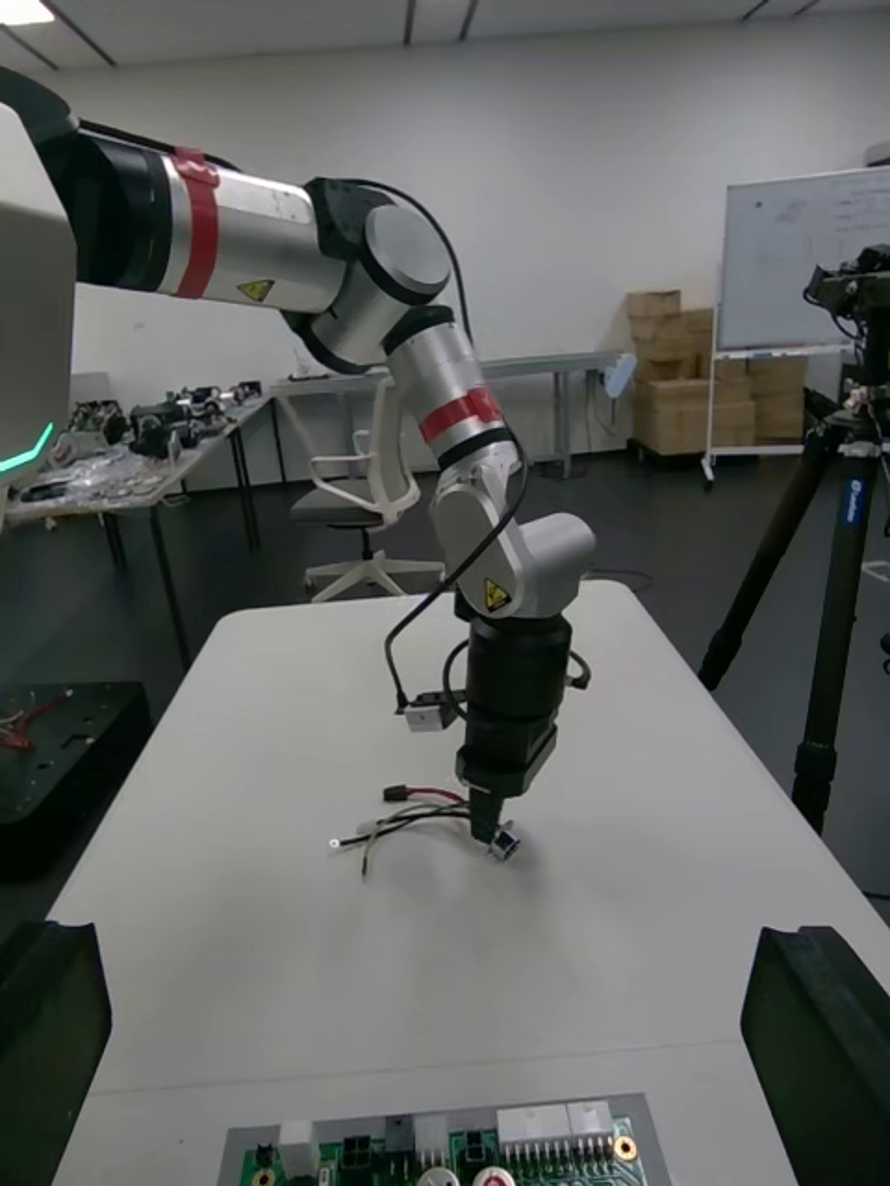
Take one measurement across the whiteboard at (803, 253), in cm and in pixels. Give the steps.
Actual size ≈ 87.6 cm
Opposite edges: (803, 178), (803, 343)
Size in the image = 343 − 178 = 165 px
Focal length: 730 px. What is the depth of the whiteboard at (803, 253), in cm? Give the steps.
Depth = focal length × actual size ÷ size in the image = 730 × 87.6 ÷ 165 = 387.6 cm
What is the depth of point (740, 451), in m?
4.635
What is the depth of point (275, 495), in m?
4.940
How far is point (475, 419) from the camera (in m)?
0.580
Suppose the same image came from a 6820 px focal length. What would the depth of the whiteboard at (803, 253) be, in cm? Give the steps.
Depth = focal length × actual size ÷ size in the image = 6820 × 87.6 ÷ 165 = 3620.8 cm
